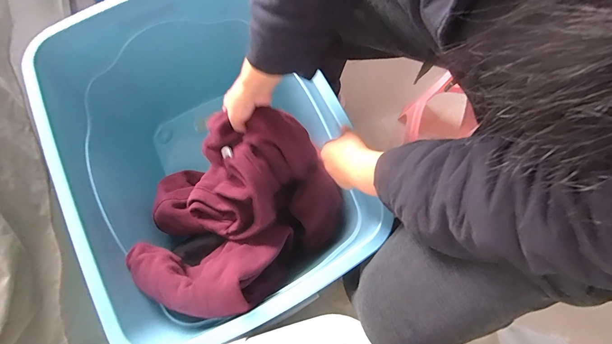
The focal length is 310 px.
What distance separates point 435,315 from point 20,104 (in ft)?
2.591

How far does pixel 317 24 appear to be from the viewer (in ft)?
1.235

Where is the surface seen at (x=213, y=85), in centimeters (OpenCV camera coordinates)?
(-27.5, -25.8, 92.3)

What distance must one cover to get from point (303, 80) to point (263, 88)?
64 mm

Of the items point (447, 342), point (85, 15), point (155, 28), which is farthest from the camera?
point (155, 28)

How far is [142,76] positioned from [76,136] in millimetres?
206

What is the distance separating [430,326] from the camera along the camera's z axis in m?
0.334

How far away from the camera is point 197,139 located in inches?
38.89

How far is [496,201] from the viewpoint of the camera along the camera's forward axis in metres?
0.261

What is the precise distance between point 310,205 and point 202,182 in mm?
229

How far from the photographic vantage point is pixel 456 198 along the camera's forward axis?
290mm

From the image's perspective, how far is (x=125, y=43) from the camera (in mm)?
680

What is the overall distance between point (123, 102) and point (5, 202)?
364 mm

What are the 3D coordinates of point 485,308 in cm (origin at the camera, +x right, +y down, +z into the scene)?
(18.7, 14.2, 32.3)

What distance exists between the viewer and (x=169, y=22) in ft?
2.276

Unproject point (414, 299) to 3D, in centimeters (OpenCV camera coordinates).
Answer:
(12.1, 14.1, 34.3)

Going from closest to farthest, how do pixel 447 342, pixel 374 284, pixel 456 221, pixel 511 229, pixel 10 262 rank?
pixel 511 229 → pixel 456 221 → pixel 447 342 → pixel 374 284 → pixel 10 262

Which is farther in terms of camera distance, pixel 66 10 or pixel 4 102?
pixel 66 10

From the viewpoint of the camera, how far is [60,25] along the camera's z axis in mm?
602

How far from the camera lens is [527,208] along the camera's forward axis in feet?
0.786

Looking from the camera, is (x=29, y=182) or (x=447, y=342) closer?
(x=447, y=342)

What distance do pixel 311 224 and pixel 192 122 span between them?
55.2 centimetres

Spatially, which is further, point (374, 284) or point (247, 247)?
point (247, 247)
